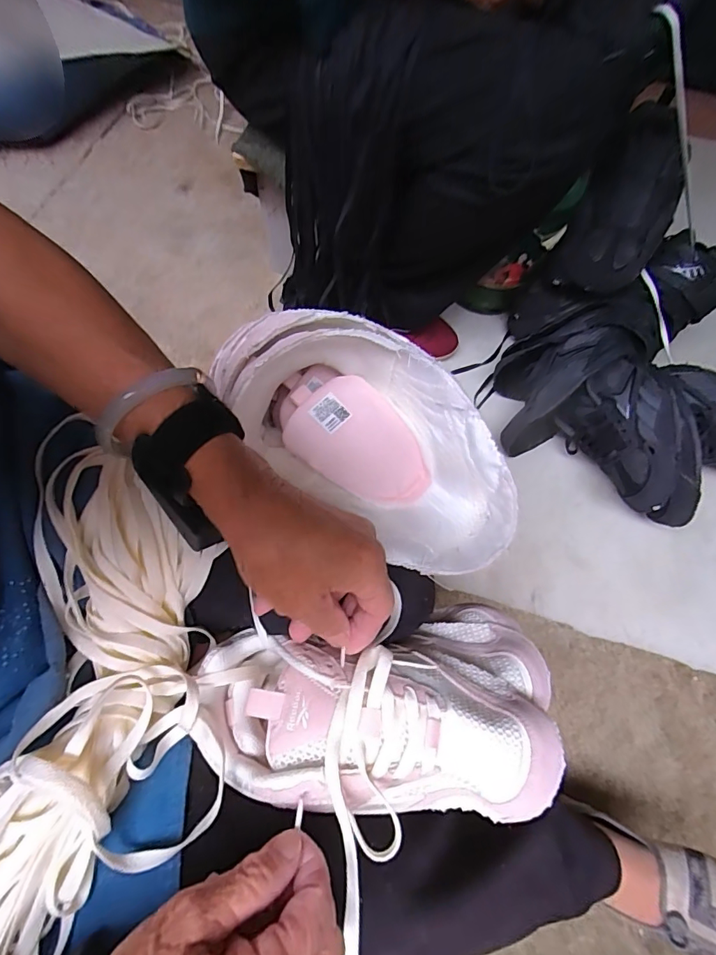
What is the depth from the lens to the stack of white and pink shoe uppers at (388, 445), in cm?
33.0
